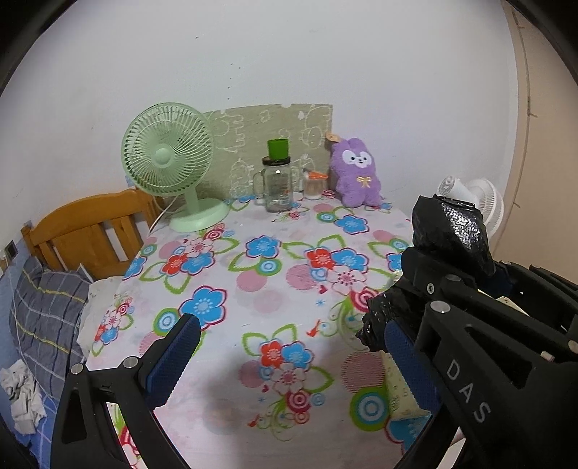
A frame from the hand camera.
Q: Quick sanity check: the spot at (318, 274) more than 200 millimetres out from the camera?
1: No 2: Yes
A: 2
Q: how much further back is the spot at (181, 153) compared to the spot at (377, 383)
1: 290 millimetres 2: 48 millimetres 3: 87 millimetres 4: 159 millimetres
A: 4
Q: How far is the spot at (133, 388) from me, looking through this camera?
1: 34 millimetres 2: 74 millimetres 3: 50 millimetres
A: 3
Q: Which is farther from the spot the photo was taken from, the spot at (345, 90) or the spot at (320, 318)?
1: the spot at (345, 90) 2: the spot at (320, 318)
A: 1
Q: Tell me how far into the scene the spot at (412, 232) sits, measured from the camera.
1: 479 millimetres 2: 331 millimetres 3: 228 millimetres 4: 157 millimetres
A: 1
